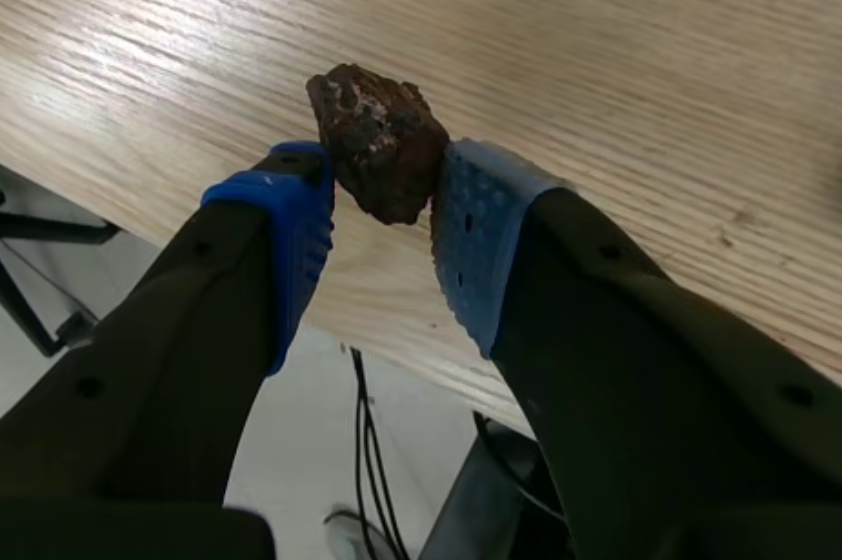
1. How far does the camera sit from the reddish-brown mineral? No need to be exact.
13 centimeters
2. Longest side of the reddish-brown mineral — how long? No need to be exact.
3 centimeters
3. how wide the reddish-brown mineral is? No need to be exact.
2 centimeters
